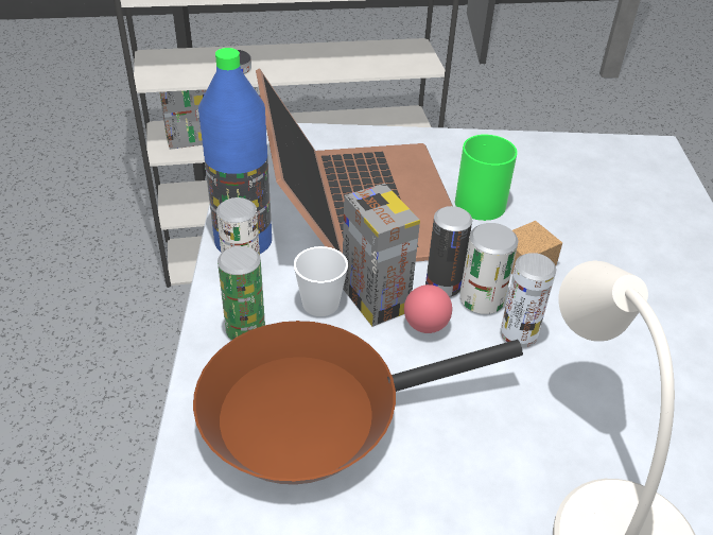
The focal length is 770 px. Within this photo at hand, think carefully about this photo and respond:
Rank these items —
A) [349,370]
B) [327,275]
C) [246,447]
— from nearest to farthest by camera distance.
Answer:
[246,447] < [349,370] < [327,275]

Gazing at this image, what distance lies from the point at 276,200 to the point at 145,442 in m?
1.010

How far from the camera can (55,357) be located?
2217 mm

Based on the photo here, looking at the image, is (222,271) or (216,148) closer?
(222,271)

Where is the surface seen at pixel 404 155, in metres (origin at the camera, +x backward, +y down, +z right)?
(-1.370, -0.199, 0.086)

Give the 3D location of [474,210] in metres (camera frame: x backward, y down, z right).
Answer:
(-1.251, -0.093, 0.193)

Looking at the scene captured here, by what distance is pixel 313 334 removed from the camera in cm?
101.9

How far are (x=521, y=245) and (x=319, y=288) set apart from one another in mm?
318

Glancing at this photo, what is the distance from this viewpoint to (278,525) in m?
0.851

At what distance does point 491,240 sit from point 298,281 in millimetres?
267

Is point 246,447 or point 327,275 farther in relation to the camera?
point 327,275

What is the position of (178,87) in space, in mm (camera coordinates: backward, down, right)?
(-2002, -460, -454)

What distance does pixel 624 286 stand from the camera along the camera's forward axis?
80.4 cm

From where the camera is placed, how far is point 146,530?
844mm

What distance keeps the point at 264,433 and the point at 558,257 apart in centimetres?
52.7

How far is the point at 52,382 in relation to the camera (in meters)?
2.150

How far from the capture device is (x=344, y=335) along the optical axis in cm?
100.7

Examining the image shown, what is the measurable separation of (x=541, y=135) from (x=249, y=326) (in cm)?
73.8

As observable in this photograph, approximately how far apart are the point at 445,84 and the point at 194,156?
2.372ft

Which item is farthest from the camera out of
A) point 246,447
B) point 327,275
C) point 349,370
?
point 327,275

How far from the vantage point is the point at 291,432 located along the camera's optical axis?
0.937m

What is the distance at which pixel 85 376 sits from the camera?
7.118 ft
